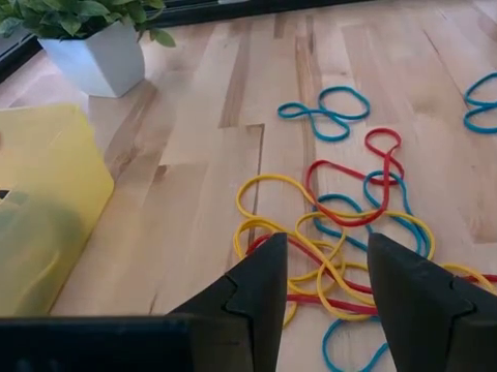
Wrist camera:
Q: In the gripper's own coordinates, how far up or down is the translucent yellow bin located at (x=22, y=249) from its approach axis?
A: Down: 1.4 in.
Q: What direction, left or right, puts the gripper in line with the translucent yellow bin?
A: Left.
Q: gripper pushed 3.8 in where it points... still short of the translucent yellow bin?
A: No.
